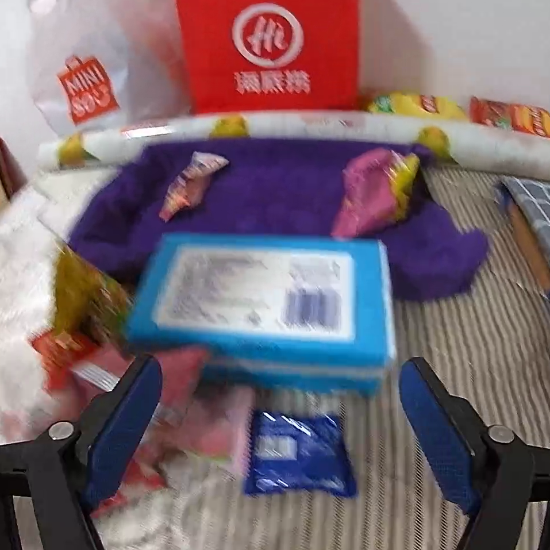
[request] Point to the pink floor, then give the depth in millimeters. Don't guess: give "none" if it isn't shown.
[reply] none
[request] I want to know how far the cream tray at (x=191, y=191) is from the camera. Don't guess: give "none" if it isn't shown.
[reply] none
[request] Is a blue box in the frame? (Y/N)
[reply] Y
